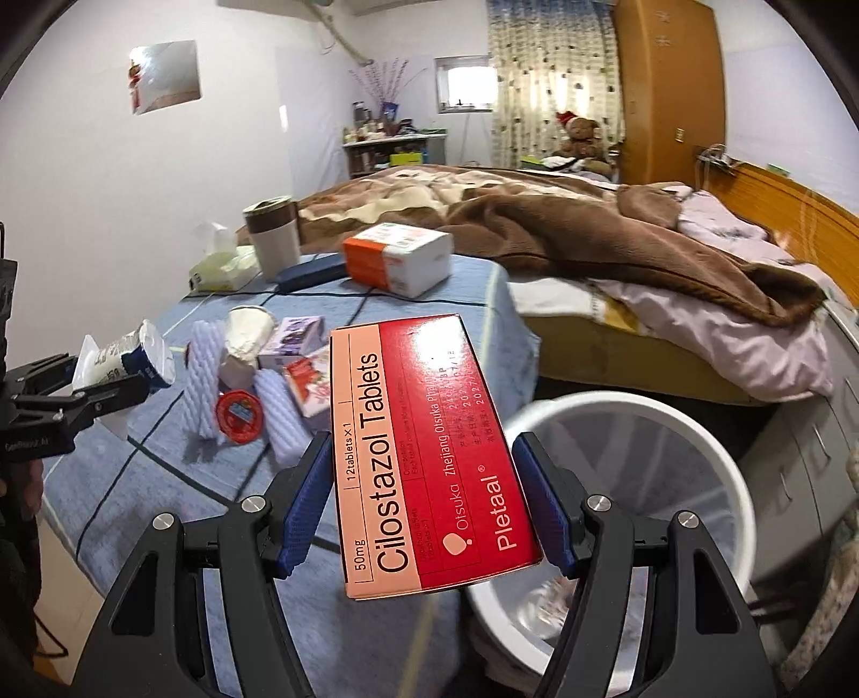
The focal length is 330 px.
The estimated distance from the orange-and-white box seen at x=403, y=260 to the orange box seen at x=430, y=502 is 33.8 cm.
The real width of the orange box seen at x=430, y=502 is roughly 5.6 cm.
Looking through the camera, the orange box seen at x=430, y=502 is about 9.2 cm away.
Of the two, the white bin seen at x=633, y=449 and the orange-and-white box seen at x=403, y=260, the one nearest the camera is the white bin.
